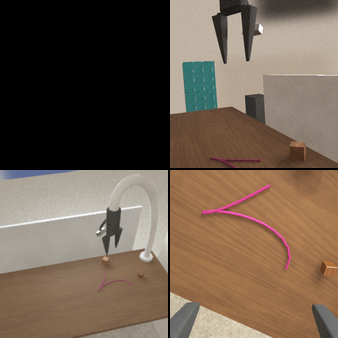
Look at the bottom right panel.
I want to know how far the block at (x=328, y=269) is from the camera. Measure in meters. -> 0.38 meters
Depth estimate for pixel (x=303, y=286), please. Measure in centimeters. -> 43 centimeters
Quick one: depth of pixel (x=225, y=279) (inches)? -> 17 inches
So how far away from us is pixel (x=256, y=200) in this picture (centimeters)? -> 34 centimeters
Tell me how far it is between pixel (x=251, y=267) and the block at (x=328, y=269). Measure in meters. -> 0.18 meters
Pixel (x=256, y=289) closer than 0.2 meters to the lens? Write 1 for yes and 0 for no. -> 0
